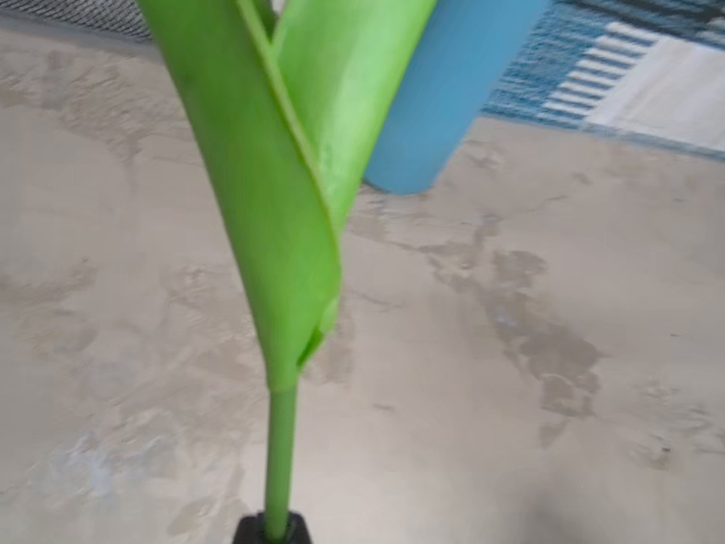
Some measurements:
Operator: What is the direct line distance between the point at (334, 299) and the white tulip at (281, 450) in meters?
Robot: The point at (334, 299) and the white tulip at (281, 450) sit about 0.027 metres from each other.
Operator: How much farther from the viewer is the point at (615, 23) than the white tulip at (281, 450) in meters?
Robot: The depth of the point at (615, 23) exceeds that of the white tulip at (281, 450) by 0.484 metres.
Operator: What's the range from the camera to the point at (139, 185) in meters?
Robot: From the viewpoint of this photo, the point at (139, 185) is 0.335 metres away.
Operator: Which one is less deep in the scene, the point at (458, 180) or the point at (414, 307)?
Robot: For the point at (458, 180) versus the point at (414, 307), closer to the camera is the point at (414, 307).
